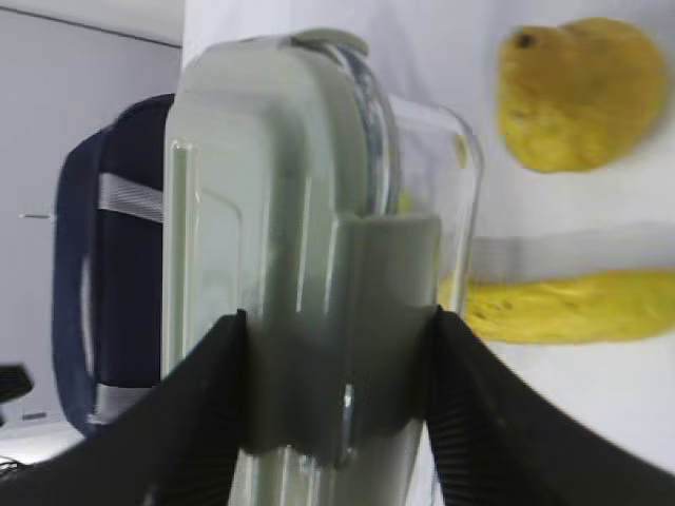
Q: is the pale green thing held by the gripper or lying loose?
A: held by the gripper
Q: Report the depth value at the spot at pixel x=46, y=77. I need it in centimetres. Digits only.
A: 98.2
Q: Checking: how far is the spot at pixel x=571, y=385 from my camera right now? I need it in centimetres. Digits only.
A: 27.8
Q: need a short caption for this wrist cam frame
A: A gripper with black fingers holds a pale green and clear container above a white surface with yellow fruit-like items and a navy object nearby.
Q: For this photo, is the spot at pixel x=370, y=226 or the pear located at x=580, y=95 closer to the camera?
A: spot at pixel x=370, y=226
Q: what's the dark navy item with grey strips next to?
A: the pale green container
Q: What is the depth value of the point located at x=305, y=264? I need it in centimetres. Digits only.
A: 9.8
